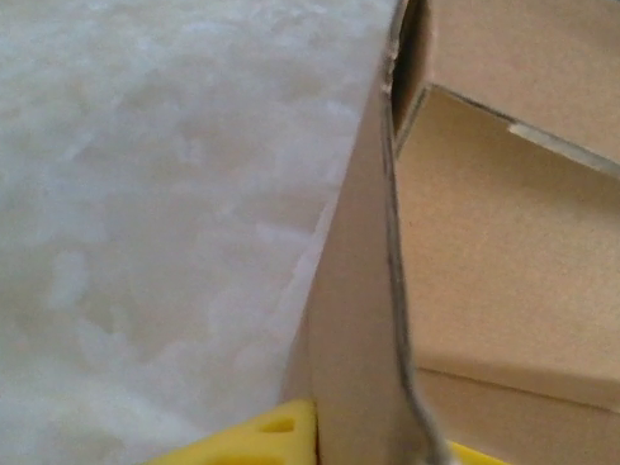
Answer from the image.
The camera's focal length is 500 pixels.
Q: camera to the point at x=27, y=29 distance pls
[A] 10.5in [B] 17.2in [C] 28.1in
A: A
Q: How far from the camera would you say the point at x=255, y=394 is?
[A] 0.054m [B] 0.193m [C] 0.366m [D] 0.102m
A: B
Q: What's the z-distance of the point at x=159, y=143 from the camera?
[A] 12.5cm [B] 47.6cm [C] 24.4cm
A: C
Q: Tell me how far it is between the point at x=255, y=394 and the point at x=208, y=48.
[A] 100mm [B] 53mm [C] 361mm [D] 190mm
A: D
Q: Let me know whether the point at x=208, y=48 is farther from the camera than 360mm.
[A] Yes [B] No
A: B
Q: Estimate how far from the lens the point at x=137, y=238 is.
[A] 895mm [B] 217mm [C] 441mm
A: B
